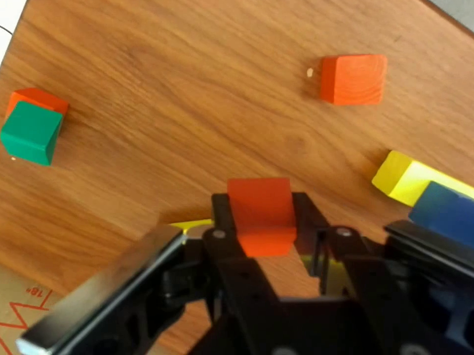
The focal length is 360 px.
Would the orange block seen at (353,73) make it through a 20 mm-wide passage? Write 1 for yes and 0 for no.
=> 0
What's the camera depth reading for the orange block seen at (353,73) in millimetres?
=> That's 222 mm.
